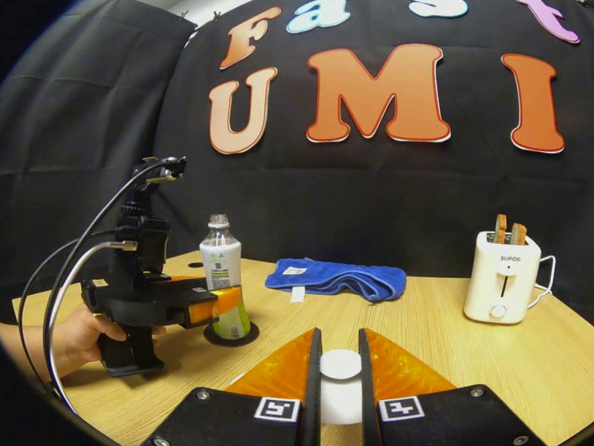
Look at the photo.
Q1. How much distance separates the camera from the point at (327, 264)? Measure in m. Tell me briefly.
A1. Close to 0.676 m.

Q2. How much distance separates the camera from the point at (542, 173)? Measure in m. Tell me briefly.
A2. Close to 0.354 m.

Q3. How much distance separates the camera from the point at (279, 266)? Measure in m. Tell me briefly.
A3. Close to 0.701 m.

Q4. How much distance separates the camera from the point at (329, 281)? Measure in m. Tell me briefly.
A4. Close to 0.564 m.

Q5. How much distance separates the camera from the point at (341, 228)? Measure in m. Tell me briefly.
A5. Close to 0.648 m.

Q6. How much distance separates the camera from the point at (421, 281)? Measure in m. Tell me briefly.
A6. Close to 0.571 m.

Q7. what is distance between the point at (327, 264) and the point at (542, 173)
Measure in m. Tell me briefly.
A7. Best guess: 0.612 m.

